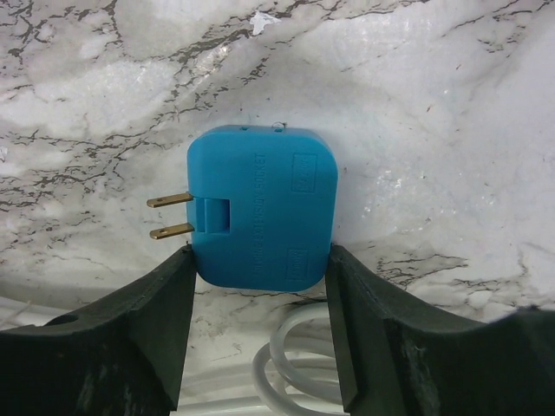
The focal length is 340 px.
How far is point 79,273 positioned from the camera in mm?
163

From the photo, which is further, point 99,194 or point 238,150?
point 99,194

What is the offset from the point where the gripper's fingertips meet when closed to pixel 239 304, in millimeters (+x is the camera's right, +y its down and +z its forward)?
(-14, 26, 16)

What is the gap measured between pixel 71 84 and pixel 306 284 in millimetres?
121

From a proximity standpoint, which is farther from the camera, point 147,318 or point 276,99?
point 276,99

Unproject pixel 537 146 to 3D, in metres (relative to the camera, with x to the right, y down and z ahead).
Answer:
(0.100, -0.025, 0.130)

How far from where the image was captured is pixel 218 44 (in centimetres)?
12.3

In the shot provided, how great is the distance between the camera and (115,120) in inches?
5.32

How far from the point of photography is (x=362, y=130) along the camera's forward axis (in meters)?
0.131

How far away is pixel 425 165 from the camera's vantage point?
5.32 inches

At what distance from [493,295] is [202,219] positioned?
0.136 meters

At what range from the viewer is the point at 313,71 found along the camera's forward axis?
12.5 centimetres

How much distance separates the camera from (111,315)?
0.250ft

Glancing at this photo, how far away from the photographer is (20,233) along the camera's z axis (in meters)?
0.157

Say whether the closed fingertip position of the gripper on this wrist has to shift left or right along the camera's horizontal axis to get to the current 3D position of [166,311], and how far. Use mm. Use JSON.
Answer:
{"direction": "left", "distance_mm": 27}

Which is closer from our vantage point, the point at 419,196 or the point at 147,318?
the point at 147,318

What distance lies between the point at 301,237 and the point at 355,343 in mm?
47

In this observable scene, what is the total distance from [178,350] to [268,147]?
2.87 inches

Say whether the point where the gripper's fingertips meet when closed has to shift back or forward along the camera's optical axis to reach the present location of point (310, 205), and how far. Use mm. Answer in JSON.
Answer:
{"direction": "back", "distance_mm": 24}

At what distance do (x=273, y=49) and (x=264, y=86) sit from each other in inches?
0.51

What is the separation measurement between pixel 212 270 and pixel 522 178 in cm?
13.0

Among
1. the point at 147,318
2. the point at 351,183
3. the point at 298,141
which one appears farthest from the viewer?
the point at 351,183

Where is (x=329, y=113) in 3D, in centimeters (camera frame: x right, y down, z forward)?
(1.9, -3.7, 13.0)

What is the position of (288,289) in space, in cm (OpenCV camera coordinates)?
(0.3, 3.2, 13.7)

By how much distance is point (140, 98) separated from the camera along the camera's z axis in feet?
0.431

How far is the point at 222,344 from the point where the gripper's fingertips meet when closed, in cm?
6.1

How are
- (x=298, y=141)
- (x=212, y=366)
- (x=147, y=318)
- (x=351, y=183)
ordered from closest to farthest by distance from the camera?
(x=147, y=318)
(x=298, y=141)
(x=351, y=183)
(x=212, y=366)
